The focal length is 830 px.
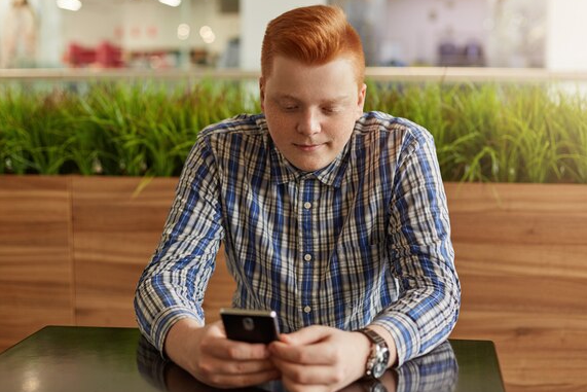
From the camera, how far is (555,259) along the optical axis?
2607 millimetres

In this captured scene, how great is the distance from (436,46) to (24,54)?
5537mm

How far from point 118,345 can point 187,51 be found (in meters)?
8.39

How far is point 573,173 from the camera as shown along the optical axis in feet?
8.73

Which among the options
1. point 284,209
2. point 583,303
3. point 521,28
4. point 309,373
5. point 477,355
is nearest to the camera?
point 309,373

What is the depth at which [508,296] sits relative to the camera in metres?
2.64

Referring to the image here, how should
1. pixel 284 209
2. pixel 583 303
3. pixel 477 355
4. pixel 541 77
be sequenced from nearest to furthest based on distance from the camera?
pixel 477 355 < pixel 284 209 < pixel 583 303 < pixel 541 77

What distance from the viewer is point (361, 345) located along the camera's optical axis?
128cm

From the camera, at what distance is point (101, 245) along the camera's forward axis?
289 centimetres

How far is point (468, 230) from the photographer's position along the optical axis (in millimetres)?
2649

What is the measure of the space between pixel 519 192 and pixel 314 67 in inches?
52.9

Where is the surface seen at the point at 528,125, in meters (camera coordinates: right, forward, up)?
(0.77, 2.70, 0.23)

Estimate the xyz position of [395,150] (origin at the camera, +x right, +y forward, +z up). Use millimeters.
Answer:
(209, 1699, 93)

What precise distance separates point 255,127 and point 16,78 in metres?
2.11

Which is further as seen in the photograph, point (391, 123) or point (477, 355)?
point (391, 123)

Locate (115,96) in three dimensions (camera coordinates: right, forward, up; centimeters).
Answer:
(-65, 302, 36)

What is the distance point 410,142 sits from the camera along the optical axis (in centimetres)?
172

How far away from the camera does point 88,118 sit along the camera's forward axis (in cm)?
294

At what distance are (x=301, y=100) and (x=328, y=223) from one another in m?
0.33

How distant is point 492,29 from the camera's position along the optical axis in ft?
32.9

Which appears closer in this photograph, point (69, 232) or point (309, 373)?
point (309, 373)

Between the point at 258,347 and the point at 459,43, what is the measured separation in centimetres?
1067

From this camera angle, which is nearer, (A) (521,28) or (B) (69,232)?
(B) (69,232)
